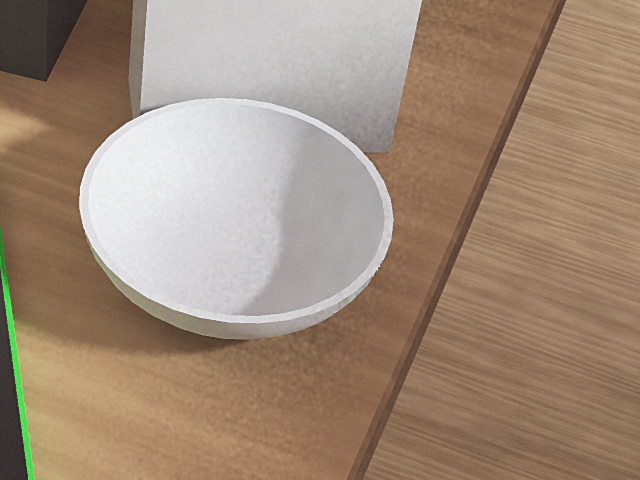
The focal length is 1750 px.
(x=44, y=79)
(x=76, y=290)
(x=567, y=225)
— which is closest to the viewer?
(x=76, y=290)

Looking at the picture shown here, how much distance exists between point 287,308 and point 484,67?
16.2cm

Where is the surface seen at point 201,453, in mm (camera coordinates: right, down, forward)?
(-37, 67, 554)

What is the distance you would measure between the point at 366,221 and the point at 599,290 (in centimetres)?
93.7

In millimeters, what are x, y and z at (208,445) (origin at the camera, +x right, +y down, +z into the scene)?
(-35, 65, 557)

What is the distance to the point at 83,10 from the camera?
0.70 m

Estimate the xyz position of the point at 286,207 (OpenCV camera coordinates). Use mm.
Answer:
(-12, -12, 626)

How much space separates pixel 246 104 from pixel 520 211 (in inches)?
38.13

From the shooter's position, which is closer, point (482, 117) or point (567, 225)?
point (482, 117)

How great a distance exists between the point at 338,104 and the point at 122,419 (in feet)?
0.49

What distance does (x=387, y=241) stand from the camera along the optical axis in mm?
585

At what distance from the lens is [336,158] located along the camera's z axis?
62.0 cm

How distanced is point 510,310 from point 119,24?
0.84 metres

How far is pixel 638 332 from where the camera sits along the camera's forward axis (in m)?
1.49

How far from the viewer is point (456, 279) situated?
4.928ft

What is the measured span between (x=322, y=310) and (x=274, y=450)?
4.7 cm

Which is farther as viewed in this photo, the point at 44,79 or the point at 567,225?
the point at 567,225

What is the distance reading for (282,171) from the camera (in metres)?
0.63

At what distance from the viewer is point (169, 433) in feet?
1.83

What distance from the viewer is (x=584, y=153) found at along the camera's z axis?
5.361 ft

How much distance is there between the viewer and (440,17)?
721 mm

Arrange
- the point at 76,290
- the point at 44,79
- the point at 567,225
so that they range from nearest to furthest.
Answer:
the point at 76,290
the point at 44,79
the point at 567,225
